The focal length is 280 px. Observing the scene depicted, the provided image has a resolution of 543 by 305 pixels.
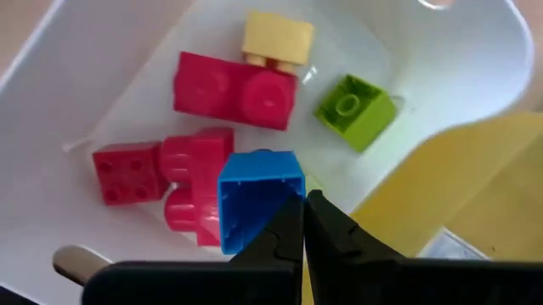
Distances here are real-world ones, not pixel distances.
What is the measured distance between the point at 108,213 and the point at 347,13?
18.6 cm

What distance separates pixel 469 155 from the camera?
0.14 metres

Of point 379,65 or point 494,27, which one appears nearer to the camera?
point 494,27

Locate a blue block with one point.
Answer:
(254,194)

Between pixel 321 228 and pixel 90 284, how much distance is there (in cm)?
5.3

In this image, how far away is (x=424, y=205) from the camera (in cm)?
14.6

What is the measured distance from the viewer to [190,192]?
0.15 m

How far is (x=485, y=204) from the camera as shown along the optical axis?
208 mm

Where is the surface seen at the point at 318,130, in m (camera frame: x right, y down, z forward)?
(0.030, -0.014, 0.175)

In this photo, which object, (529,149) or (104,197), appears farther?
(529,149)

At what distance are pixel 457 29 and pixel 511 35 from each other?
0.02 meters

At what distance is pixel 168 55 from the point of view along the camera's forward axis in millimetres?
157

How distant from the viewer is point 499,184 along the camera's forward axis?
0.21 metres

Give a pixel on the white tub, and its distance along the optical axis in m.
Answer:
[476,50], 0.115 m

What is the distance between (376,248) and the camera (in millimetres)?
62

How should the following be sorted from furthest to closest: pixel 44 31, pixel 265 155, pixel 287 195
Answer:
pixel 265 155
pixel 287 195
pixel 44 31

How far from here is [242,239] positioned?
11.4 cm

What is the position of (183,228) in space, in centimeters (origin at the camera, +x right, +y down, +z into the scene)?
(-4.9, 4.3, 15.5)

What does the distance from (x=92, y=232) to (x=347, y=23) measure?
0.19 meters
